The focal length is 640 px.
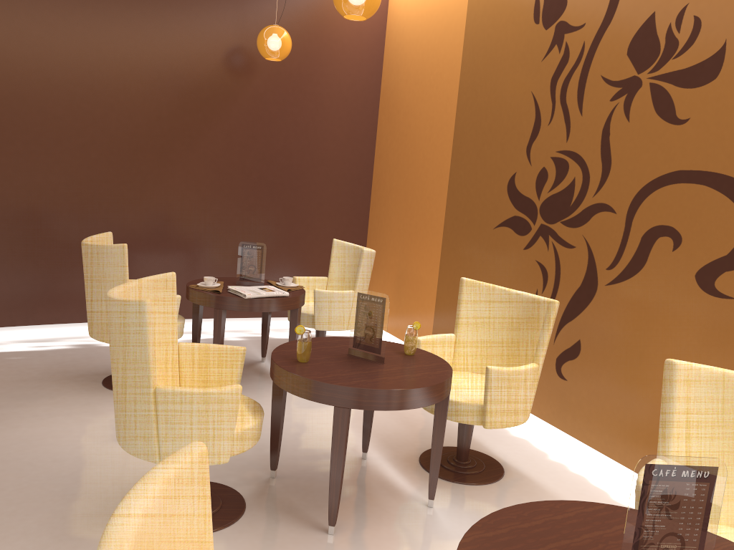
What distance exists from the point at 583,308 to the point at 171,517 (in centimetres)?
322

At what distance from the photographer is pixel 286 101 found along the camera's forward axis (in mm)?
6126

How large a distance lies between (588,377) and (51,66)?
4643mm

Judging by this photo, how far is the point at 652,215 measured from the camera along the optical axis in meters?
3.40

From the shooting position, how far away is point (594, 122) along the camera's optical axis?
150 inches

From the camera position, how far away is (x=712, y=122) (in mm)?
3091

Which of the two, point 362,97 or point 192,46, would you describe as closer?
point 192,46

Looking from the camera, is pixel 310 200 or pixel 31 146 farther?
pixel 310 200

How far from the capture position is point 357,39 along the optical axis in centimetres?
633

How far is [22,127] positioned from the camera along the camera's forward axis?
16.5 feet

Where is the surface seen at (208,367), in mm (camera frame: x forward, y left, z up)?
(3099, 770, -453)

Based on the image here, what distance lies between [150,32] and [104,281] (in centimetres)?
257

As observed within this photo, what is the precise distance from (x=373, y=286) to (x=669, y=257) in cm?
359

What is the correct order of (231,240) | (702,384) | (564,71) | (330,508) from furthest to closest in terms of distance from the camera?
(231,240)
(564,71)
(330,508)
(702,384)

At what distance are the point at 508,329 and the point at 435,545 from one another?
4.56 feet

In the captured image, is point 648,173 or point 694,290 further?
point 648,173

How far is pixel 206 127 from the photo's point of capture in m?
5.82

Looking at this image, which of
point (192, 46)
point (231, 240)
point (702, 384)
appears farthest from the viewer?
point (231, 240)

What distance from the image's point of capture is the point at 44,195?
17.1ft

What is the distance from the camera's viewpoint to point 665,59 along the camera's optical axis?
3.35 meters

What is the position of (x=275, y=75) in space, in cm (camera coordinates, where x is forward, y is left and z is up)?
(604, 87, 190)

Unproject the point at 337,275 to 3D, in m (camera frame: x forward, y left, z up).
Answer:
(5.58, 0.26, 0.00)

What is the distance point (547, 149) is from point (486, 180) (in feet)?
2.25
